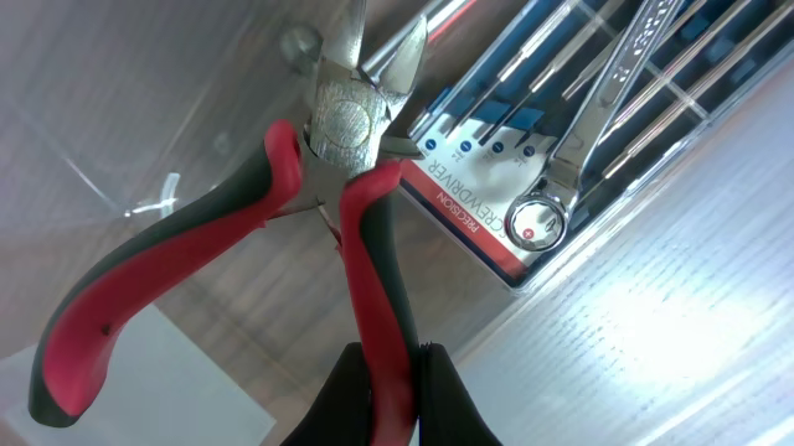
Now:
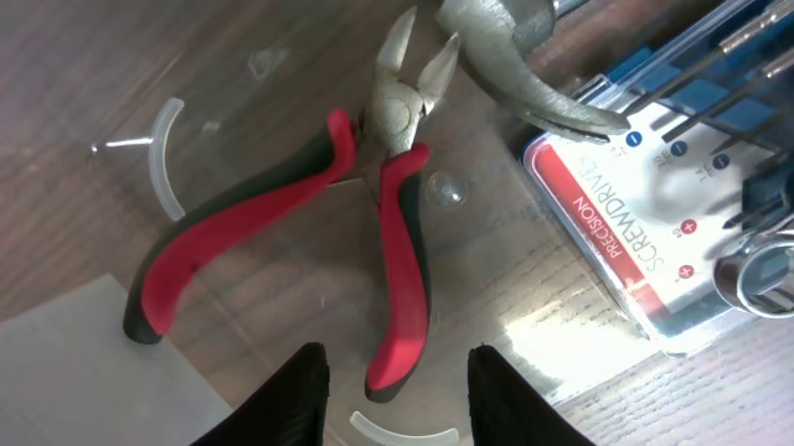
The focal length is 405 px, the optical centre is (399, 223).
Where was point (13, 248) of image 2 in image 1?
hidden
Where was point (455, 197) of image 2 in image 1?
hidden
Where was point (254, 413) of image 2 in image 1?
on the gripper
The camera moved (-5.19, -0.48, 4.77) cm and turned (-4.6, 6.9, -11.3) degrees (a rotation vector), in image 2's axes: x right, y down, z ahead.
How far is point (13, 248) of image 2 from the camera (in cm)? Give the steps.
In image 1: hidden, so can't triangulate
Depth ≈ 14.6 cm
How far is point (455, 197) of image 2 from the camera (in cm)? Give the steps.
In image 1: hidden, so can't triangulate
Depth ≈ 12.5 cm
